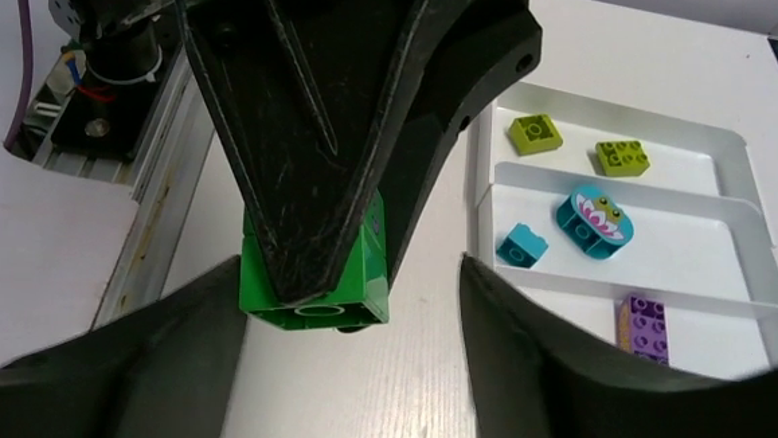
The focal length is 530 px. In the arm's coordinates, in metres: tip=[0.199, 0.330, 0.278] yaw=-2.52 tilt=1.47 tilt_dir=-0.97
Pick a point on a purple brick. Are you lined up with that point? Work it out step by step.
Purple brick: at (640, 329)
Going straight down, the gripper lands at: (354, 269)
Offset right in the picture ≈ 0.265 m
Offset up in the picture ≈ 0.085 m, ignoring height (the point only appears below the landing spot because of the viewpoint)
Picture right, in the arm's axes = (cos(yaw), sin(yaw)) = (cos(-2.52), sin(-2.52)) = (-0.813, -0.582)
Picture up, in the arm's axes = (-sin(yaw), cos(yaw)) = (0.582, -0.813)
Move = offset right × picture right + offset up × picture up = 0.265 × (-0.813, -0.582) + 0.085 × (0.582, -0.813) = (-0.166, -0.223) m
New position = tip + move = (0.199, 0.330) + (-0.166, -0.223) = (0.033, 0.107) m
Distance to move = √((-0.166)² + (-0.223)²) = 0.278 m
Lined up (within 0.02 m)? 0.278 ≥ 0.02, so no
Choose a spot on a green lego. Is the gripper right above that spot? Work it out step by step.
Green lego: at (532, 135)
Going straight down, the gripper lands at: (354, 269)
Offset right in the picture ≈ 0.202 m
Offset up in the picture ≈ 0.278 m
Picture right, in the arm's axes = (cos(yaw), sin(yaw)) = (cos(-2.52), sin(-2.52)) = (-0.813, -0.582)
Picture up, in the arm's axes = (-sin(yaw), cos(yaw)) = (0.582, -0.813)
Move = offset right × picture right + offset up × picture up = 0.202 × (-0.813, -0.582) + 0.278 × (0.582, -0.813) = (-0.002, -0.344) m
New position = tip + move = (0.199, 0.330) + (-0.002, -0.344) = (0.197, -0.014) m
Distance to move = √((-0.002)² + (-0.344)²) = 0.344 m
Lined up (within 0.02 m)? 0.344 ≥ 0.02, so no
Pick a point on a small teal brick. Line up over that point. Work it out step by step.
Small teal brick: at (520, 249)
Going straight down, the gripper lands at: (354, 269)
Offset right in the picture ≈ 0.167 m
Offset up in the picture ≈ 0.145 m
Picture right, in the arm's axes = (cos(yaw), sin(yaw)) = (cos(-2.52), sin(-2.52)) = (-0.813, -0.582)
Picture up, in the arm's axes = (-sin(yaw), cos(yaw)) = (0.582, -0.813)
Move = offset right × picture right + offset up × picture up = 0.167 × (-0.813, -0.582) + 0.145 × (0.582, -0.813) = (-0.051, -0.215) m
New position = tip + move = (0.199, 0.330) + (-0.051, -0.215) = (0.148, 0.115) m
Distance to move = √((-0.051)² + (-0.215)²) = 0.221 m
Lined up before the move (within 0.02 m)? 0.221 ≥ 0.02, so no
